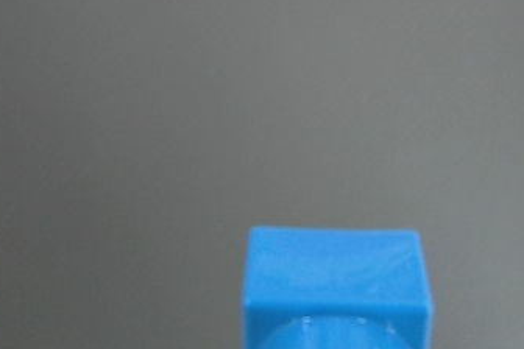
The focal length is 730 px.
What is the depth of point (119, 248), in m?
0.376
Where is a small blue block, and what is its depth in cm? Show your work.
Pixel: (336, 299)
Edge pixels: (245, 333), (429, 333)
Span in the image = 429 - 245 = 184 px
Real span: about 3.6 cm
Distance from the camera = focal length * real span / span in the image = 730 * 3.6 / 184 = 14.3 cm
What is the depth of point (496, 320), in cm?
43.0
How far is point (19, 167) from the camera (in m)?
0.362
